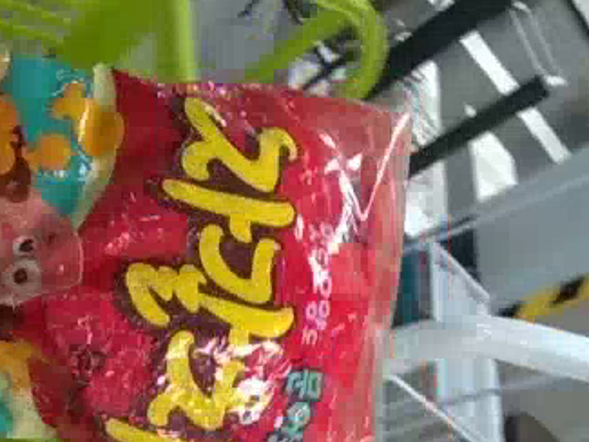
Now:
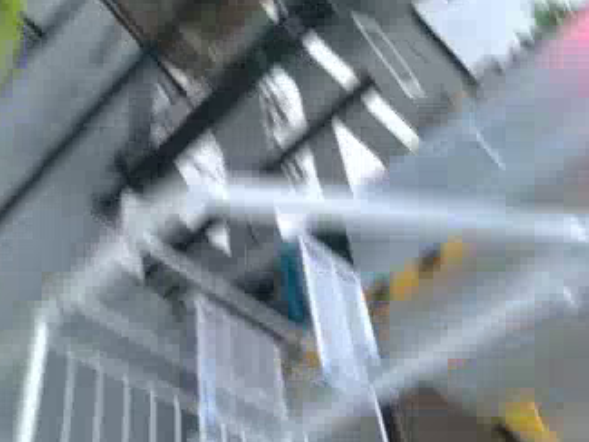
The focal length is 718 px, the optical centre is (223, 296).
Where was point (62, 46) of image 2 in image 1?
[205, 3]
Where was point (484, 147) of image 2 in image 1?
out of view
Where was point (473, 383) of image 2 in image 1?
out of view
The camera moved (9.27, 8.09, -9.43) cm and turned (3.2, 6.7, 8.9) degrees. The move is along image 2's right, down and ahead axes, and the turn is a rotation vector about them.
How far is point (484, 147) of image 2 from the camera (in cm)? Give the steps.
Match in image 1: out of view, so can't triangulate
Depth ~ 205.0 cm
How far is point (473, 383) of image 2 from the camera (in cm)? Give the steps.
Match in image 1: out of view, so can't triangulate
Depth ~ 179.7 cm
